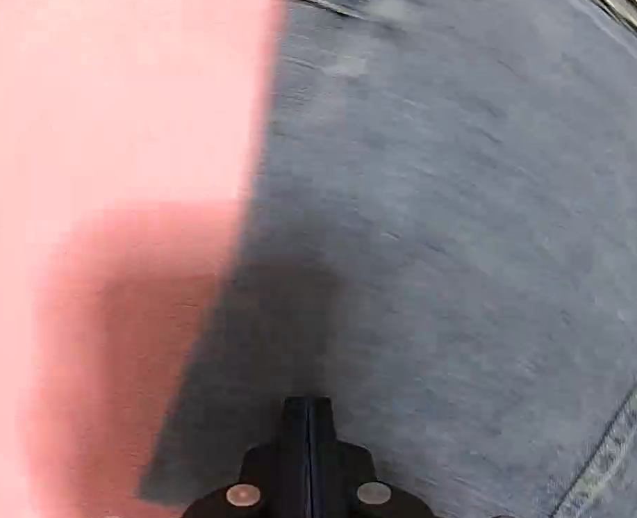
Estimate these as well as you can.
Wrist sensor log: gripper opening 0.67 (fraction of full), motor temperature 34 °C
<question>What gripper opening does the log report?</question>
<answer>0.67 of full opening</answer>
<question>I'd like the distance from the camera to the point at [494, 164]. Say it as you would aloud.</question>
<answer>Thirteen centimetres.</answer>
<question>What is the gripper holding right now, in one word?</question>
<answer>Nothing</answer>
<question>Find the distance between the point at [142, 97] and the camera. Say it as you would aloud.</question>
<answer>Eleven centimetres.</answer>
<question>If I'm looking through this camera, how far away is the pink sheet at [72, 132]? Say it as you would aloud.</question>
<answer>Eleven centimetres.</answer>
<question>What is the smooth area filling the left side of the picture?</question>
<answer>A pink surface</answer>
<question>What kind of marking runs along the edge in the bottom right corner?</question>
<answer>A stitched seam</answer>
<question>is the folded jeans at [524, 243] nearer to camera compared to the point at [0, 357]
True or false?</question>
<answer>False.</answer>
